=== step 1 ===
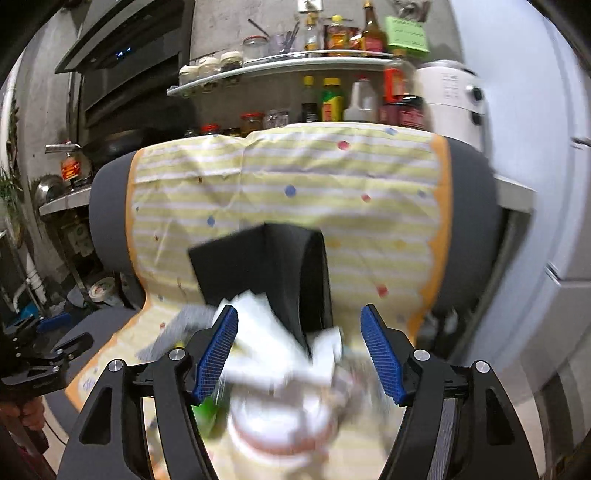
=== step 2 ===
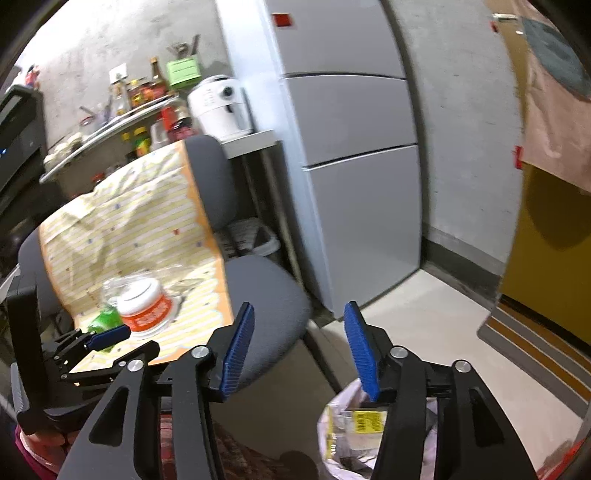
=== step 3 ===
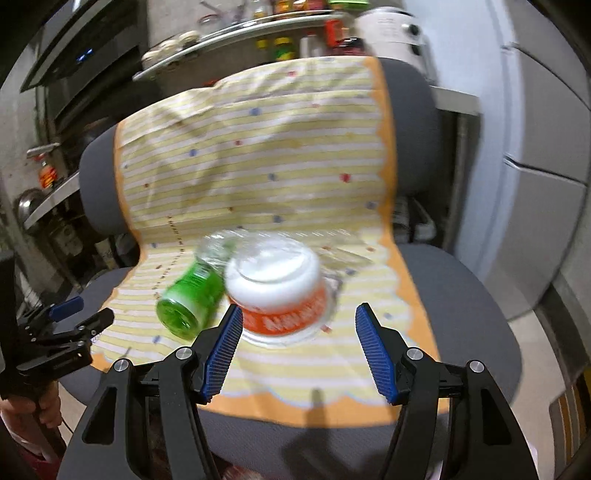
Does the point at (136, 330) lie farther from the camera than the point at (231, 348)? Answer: yes
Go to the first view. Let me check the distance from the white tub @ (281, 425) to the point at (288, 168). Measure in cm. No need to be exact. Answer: approximately 31 centimeters
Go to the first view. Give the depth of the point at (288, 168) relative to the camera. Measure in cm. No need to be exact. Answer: approximately 29 centimeters
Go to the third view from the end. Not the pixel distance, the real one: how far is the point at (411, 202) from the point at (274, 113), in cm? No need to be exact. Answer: approximately 58 centimeters
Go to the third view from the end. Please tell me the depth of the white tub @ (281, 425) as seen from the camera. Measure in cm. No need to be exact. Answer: approximately 17 centimeters
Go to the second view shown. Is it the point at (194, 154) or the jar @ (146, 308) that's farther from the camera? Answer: the point at (194, 154)
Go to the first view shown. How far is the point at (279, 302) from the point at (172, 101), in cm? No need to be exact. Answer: approximately 97 centimeters
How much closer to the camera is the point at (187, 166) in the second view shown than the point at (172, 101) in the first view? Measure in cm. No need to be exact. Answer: 19 centimeters
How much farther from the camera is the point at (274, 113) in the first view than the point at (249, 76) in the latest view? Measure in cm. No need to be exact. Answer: 34 centimeters
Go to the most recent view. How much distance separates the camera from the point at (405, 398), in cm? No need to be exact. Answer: approximately 6 centimeters
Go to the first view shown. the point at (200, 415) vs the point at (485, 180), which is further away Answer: the point at (485, 180)
